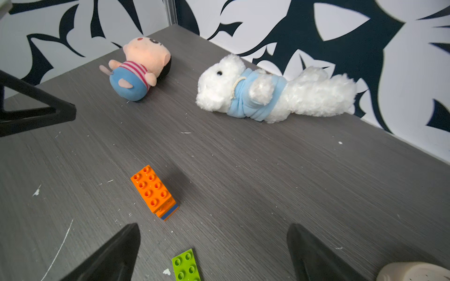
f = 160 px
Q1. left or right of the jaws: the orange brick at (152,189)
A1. left

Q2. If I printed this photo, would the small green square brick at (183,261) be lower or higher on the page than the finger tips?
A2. lower

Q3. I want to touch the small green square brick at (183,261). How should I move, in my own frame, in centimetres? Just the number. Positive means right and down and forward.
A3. [-5.3, +16.4, +7.0]

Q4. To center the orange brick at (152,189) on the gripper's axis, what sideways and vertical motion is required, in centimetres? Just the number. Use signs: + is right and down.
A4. [-9.7, +7.2]

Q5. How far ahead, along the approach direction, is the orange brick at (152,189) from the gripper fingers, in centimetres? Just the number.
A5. 11.1

